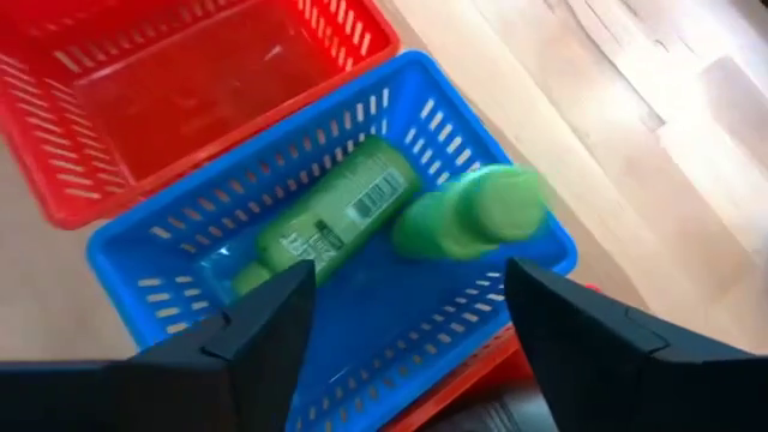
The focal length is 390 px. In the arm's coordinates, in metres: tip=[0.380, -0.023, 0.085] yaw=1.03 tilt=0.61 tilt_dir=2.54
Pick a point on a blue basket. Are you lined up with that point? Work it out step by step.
Blue basket: at (409, 313)
Spot straight below the gripper: (396, 296)
Gap right in the image ≈ 0.007 m
Gap up in the image ≈ -0.008 m
Image right, in the arm's axes = (cos(yaw), sin(yaw)) = (cos(1.03), sin(1.03)) = (0.515, 0.857)
Image up, in the arm's axes = (-sin(yaw), cos(yaw)) = (-0.857, 0.515)
Move = gap right * image right + gap up * image up = 0.007 * (0.515, 0.857) + (-0.008) * (-0.857, 0.515) = (0.010, 0.002) m
New position = tip + move = (0.380, -0.023) + (0.010, 0.002) = (0.390, -0.021) m
Distance to move = sqrt(0.010^2 + 0.002^2) = 0.010 m
Lined up (within 0.02 m)? 0.010 < 0.02, so yes
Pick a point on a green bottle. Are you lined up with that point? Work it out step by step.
Green bottle: at (327, 226)
Spot straight below the gripper: (396, 296)
Gap right in the image ≈ -0.033 m
Gap up in the image ≈ 0.030 m
Image right, in the arm's axes = (cos(yaw), sin(yaw)) = (cos(1.03), sin(1.03)) = (0.515, 0.857)
Image up, in the arm's axes = (-sin(yaw), cos(yaw)) = (-0.857, 0.515)
Move = gap right * image right + gap up * image up = -0.033 * (0.515, 0.857) + 0.030 * (-0.857, 0.515) = (-0.043, -0.013) m
New position = tip + move = (0.380, -0.023) + (-0.043, -0.013) = (0.337, -0.036) m
Distance to move = sqrt((-0.043)^2 + (-0.013)^2) = 0.045 m
Lined up (within 0.02 m)? 0.045 >= 0.02, so no
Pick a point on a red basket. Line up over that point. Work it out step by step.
Red basket: at (145, 82)
Spot straight below the gripper: (396, 296)
Gap right in the image ≈ -0.136 m
Gap up in the image ≈ 0.113 m
Image right, in the arm's axes = (cos(yaw), sin(yaw)) = (cos(1.03), sin(1.03)) = (0.515, 0.857)
Image up, in the arm's axes = (-sin(yaw), cos(yaw)) = (-0.857, 0.515)
Move = gap right * image right + gap up * image up = -0.136 * (0.515, 0.857) + 0.113 * (-0.857, 0.515) = (-0.167, -0.058) m
New position = tip + move = (0.380, -0.023) + (-0.167, -0.058) = (0.213, -0.081) m
Distance to move = sqrt((-0.167)^2 + (-0.058)^2) = 0.177 m
Lined up already (within 0.02 m)? 0.177 >= 0.02, so no
